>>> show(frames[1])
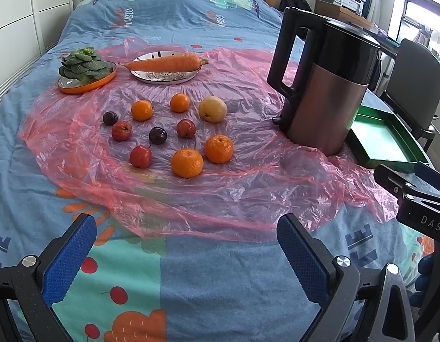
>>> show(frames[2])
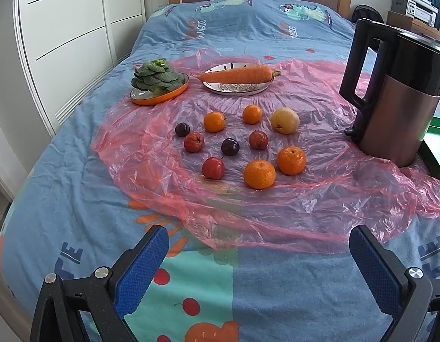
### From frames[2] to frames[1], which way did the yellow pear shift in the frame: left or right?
left

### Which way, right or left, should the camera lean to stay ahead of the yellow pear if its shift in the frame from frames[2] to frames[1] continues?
left

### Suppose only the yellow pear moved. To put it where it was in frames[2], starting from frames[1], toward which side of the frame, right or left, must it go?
right

